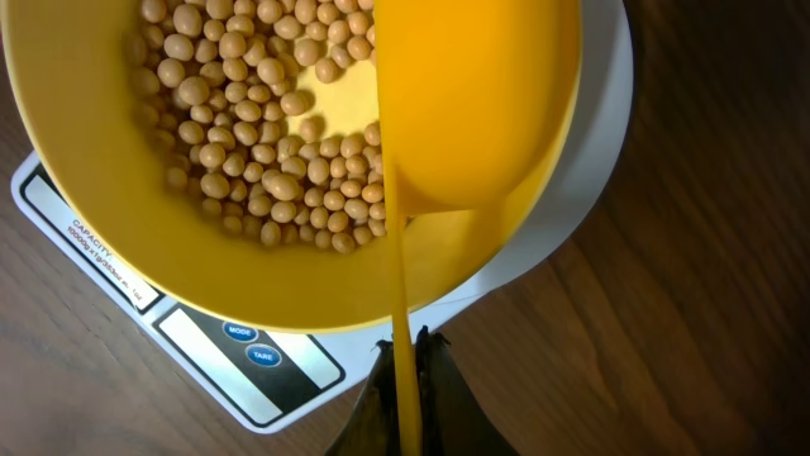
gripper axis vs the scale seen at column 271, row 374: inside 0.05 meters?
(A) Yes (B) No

B

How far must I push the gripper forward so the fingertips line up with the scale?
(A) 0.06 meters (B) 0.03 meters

A

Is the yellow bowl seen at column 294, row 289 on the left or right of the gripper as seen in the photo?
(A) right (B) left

B

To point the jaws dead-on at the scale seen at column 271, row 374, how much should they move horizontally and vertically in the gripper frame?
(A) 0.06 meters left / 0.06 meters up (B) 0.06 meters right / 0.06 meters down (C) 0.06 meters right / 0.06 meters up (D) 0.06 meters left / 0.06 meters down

D

